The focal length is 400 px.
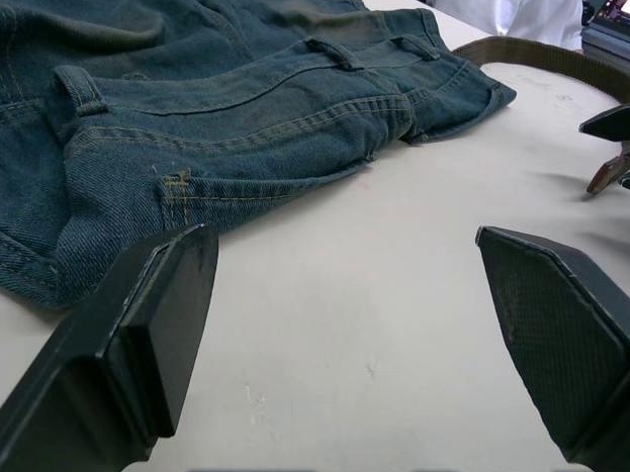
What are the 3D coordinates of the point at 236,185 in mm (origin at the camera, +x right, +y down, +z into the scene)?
(-36, -23, 182)

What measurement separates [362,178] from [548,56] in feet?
1.465

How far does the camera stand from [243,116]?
8.87 inches

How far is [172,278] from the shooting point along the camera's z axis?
2.66 inches

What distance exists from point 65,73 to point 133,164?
6.9cm

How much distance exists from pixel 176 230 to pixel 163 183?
9.6 centimetres

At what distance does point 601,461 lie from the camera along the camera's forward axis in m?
0.060

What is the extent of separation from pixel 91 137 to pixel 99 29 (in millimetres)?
115

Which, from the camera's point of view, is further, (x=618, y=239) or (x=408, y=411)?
(x=618, y=239)

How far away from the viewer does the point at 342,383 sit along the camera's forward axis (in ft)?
0.458

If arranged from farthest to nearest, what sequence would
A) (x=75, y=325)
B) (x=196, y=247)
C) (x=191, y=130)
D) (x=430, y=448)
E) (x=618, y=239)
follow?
(x=618, y=239) → (x=191, y=130) → (x=430, y=448) → (x=196, y=247) → (x=75, y=325)

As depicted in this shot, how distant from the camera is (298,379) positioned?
5.41 inches

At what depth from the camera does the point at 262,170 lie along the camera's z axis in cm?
19.6

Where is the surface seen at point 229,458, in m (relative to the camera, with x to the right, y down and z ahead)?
(-0.025, 0.065, 0.115)

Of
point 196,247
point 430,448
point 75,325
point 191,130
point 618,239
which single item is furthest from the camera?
point 618,239

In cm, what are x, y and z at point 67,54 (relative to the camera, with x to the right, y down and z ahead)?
(-14.6, -10.7, 23.3)

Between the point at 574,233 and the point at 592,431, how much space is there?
0.739 feet

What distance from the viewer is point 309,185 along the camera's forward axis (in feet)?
0.692

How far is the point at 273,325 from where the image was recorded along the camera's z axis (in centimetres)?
14.9

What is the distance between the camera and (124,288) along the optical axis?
0.063 meters

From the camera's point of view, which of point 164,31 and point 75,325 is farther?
point 164,31

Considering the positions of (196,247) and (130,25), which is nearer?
(196,247)
